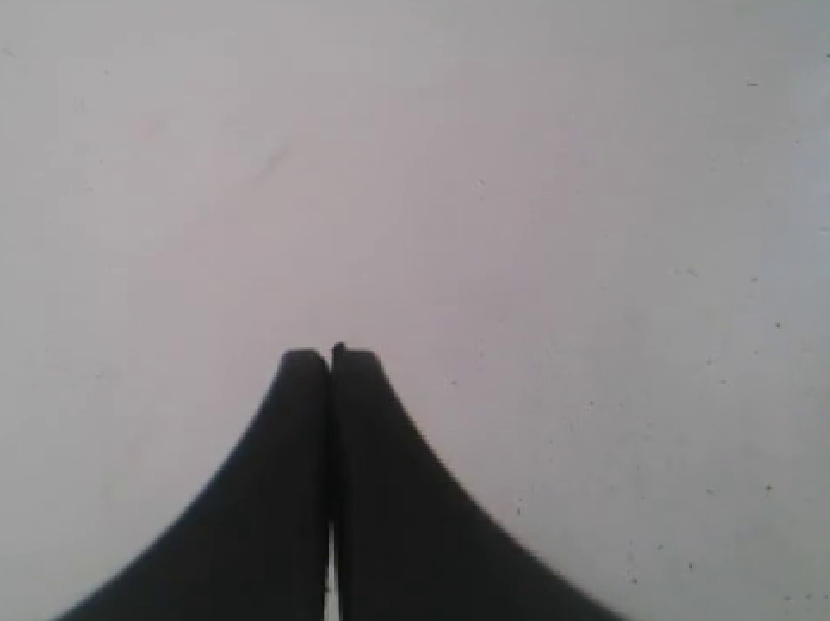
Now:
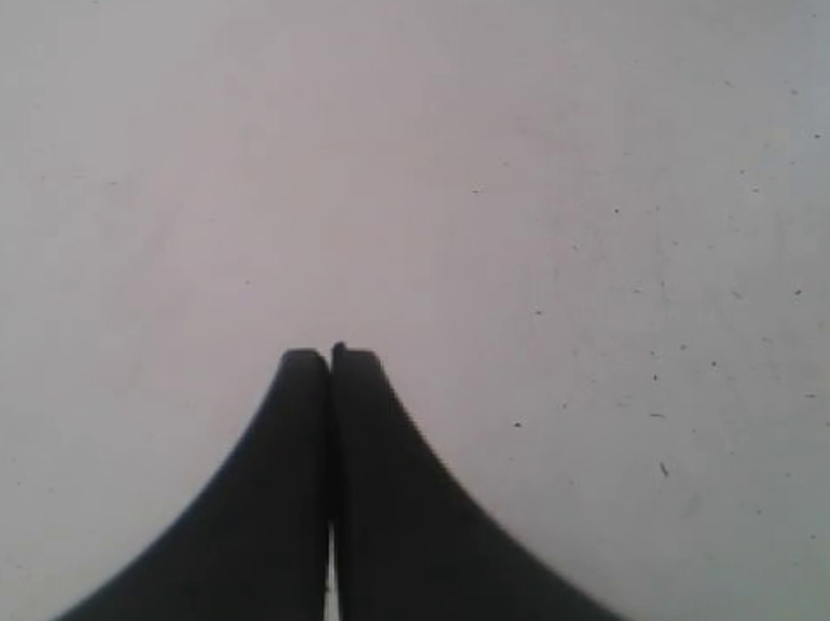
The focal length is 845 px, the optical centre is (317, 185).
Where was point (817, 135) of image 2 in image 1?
[773, 328]
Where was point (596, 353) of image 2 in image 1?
[573, 561]
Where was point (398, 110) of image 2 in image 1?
[376, 300]
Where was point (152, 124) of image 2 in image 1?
[139, 315]
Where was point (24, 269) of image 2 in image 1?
[8, 472]
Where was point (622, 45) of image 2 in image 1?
[586, 235]
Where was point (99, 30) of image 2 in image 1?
[91, 218]
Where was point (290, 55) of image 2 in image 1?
[273, 244]
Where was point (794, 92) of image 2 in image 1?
[749, 283]
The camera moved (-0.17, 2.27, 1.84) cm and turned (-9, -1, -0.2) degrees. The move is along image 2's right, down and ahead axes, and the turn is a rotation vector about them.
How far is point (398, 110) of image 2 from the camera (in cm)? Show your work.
In image 1: (376, 300)
Lens distortion: small
Without the rotation = (376, 300) rotated by (9, 1, 0.2) degrees = (390, 167)
Parallax in y = 167 - 110 = 57 px
Pixels from centre = 167 - 185 = -18 px
Depth = (focal length · move down - pixels from centre · move ahead) / parallax = (845 · 2.27 - (-18) · 1.84) / 57 = (1918.15 - (-33.12)) / 57 = 1951.27 / 57 = 34.2 cm
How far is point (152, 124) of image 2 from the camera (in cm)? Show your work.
In image 1: (139, 315)
Lens distortion: small
Without the rotation = (139, 315) rotated by (9, 1, 0.2) degrees = (156, 180)
Parallax in y = 180 - 124 = 56 px
Pixels from centre = 180 - 185 = -5 px
Depth = (focal length · move down - pixels from centre · move ahead) / parallax = (845 · 2.27 - (-5) · 1.84) / 56 = (1918.15 - (-9.2)) / 56 = 1927.35 / 56 = 34.4 cm
